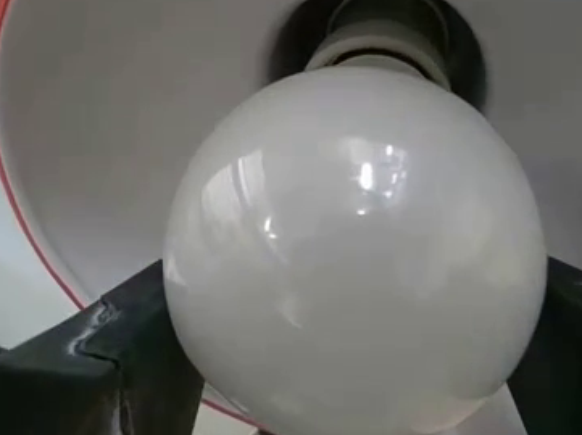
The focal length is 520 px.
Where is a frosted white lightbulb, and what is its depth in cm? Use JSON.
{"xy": [353, 260], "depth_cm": 6.8}
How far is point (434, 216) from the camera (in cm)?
6.9
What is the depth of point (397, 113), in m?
0.075
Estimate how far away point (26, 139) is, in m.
0.123
